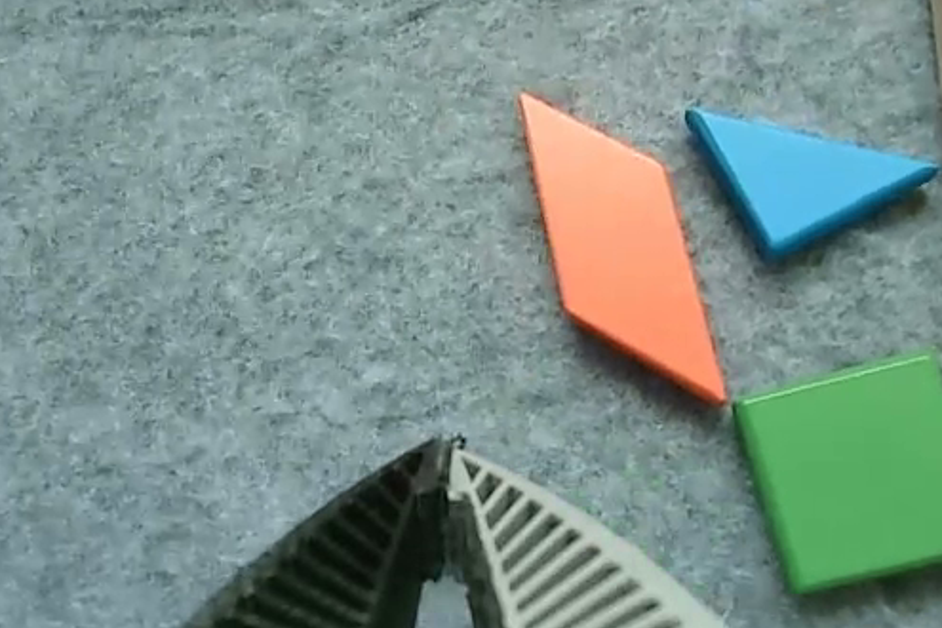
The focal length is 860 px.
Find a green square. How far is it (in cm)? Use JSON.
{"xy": [861, 453], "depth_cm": 14.7}
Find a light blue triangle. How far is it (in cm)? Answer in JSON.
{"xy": [796, 185], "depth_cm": 16.1}
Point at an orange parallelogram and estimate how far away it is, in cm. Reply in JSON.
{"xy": [628, 286], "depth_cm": 16.1}
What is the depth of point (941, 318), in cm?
15.9
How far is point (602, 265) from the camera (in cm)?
16.3
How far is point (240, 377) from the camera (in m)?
0.183
